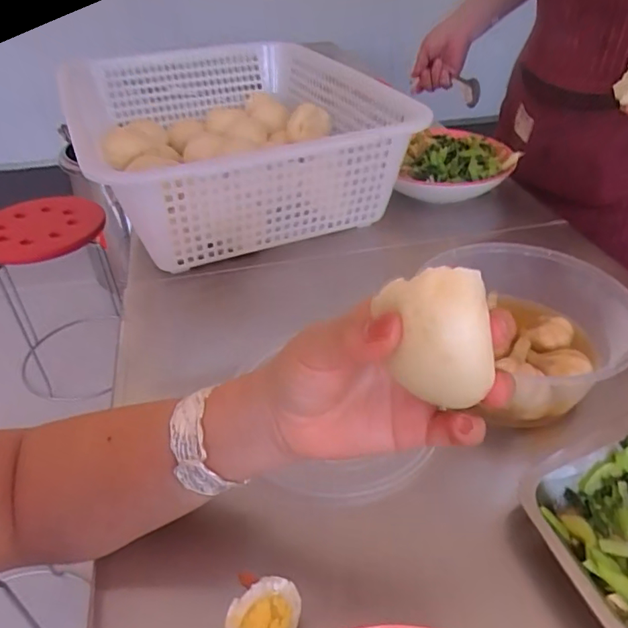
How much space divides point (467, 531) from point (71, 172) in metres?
1.675

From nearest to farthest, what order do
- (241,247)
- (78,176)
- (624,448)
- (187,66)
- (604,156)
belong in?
1. (624,448)
2. (241,247)
3. (604,156)
4. (187,66)
5. (78,176)

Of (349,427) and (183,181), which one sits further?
(183,181)

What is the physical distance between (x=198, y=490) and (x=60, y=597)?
0.925m

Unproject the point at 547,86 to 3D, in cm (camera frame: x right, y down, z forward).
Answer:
(34.2, -33.4, 76.6)

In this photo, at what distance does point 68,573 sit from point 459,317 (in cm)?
109.9

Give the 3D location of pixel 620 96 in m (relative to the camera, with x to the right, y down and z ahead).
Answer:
(0.389, -0.277, 0.665)

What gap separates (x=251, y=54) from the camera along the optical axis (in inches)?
33.63

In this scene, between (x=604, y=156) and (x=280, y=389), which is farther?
(x=604, y=156)

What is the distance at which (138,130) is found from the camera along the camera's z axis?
2.597ft

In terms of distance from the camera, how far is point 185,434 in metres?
0.290

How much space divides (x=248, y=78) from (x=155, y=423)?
2.383 ft

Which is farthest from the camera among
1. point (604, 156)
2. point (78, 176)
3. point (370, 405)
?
point (78, 176)

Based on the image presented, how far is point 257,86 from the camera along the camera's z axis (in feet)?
2.948

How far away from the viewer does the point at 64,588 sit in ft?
3.286

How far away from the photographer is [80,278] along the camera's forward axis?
6.100 ft

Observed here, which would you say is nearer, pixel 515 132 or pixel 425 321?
pixel 425 321

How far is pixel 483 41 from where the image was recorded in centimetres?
84.9

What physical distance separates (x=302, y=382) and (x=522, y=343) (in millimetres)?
244

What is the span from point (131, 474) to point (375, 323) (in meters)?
0.181

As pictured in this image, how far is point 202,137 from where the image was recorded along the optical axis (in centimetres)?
77.1

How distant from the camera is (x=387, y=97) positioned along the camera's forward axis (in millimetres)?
636

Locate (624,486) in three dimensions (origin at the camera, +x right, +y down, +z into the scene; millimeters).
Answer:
(204, 113, 344)
